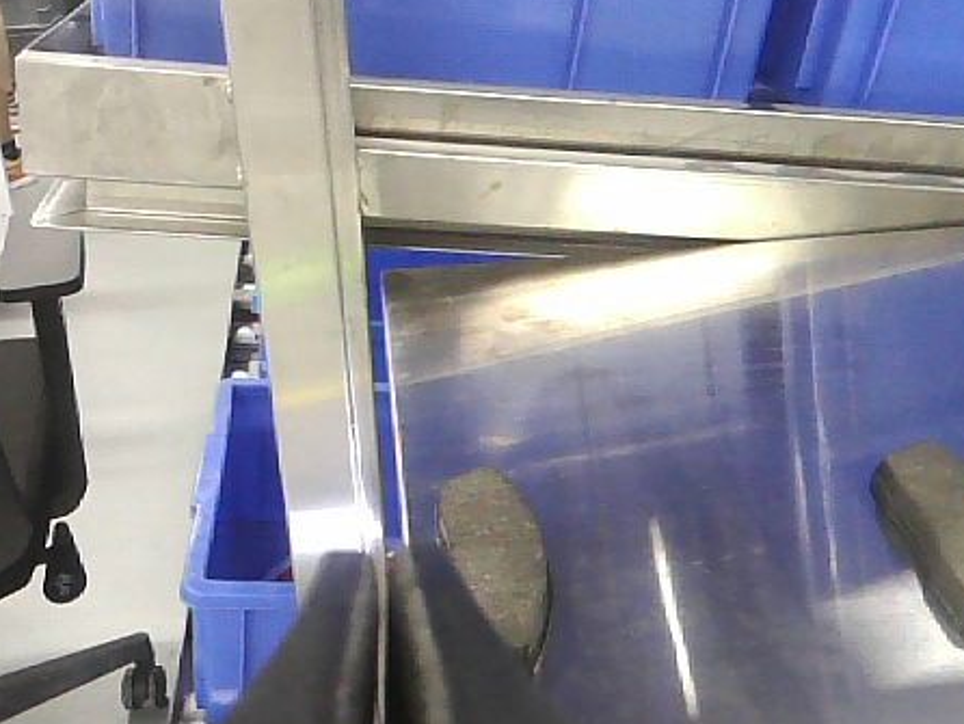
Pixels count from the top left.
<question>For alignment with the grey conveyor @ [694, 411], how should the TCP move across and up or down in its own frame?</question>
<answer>right by 13.8 cm, down by 11.9 cm</answer>
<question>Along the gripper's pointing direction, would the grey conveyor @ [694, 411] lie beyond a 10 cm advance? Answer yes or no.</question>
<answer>yes</answer>
